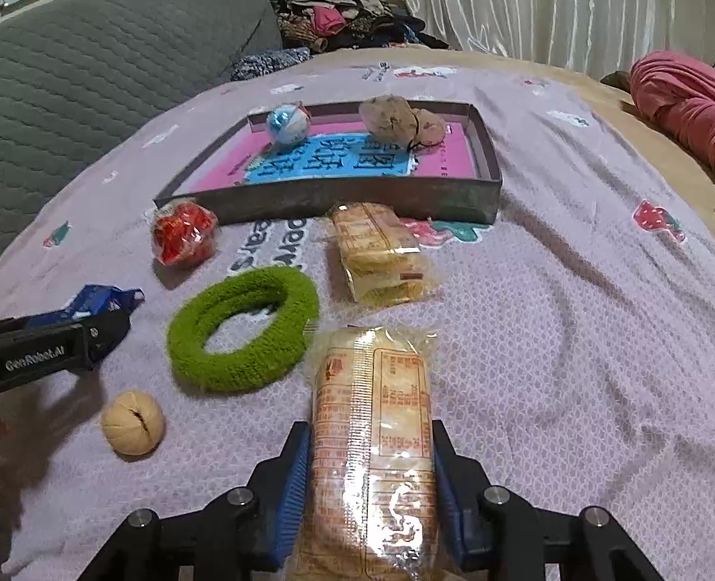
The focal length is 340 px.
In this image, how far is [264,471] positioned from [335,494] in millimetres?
21

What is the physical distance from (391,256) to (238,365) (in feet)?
0.28

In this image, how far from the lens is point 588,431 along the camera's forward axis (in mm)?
114

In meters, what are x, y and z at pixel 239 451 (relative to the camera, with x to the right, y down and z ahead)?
(-0.050, 0.065, 0.125)

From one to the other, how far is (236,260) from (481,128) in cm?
27.8

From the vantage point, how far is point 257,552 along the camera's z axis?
0.05m

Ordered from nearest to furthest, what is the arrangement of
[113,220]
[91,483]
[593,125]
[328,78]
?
[91,483], [113,220], [593,125], [328,78]

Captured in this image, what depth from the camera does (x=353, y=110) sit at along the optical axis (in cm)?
41.5

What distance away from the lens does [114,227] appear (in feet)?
1.02

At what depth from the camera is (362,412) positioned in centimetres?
10.0

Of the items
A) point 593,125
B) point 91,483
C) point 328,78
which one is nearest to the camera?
point 91,483

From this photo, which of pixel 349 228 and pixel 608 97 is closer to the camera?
pixel 349 228

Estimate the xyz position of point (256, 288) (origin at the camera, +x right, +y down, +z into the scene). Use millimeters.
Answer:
(-55, -2, 182)

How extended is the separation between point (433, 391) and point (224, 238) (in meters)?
0.21

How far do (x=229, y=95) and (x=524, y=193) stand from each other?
2.414ft

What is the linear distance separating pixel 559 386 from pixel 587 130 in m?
0.47

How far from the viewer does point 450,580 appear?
72 mm

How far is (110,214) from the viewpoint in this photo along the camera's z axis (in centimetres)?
33.8

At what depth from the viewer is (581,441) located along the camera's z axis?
111 millimetres

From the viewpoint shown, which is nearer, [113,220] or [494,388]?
[494,388]

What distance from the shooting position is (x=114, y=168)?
472 millimetres

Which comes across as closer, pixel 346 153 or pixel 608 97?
pixel 346 153

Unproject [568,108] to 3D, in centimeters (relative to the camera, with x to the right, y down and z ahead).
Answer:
(37.1, -35.0, 47.4)
